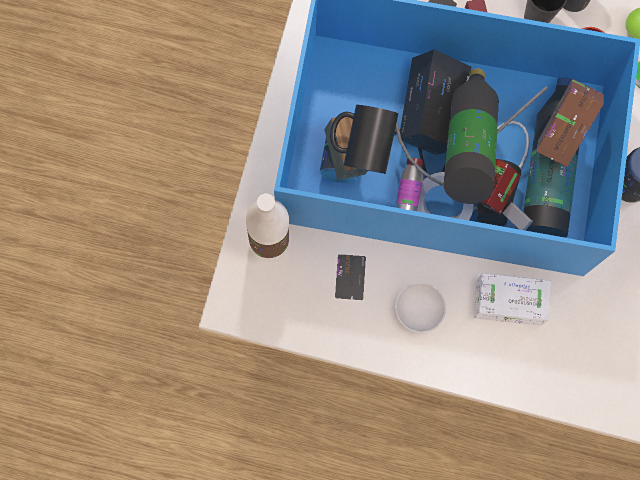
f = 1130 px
| the mug at (367, 138) depth (from camera) | 1.98 metres |
| sensor-to-pixel (354, 191) distance | 2.19 metres |
| dist the box at (570, 122) to the mug at (367, 138) | 0.37 metres |
| the block at (517, 217) range from camera | 2.08 metres |
| pixel (346, 433) depth estimate | 3.00 metres |
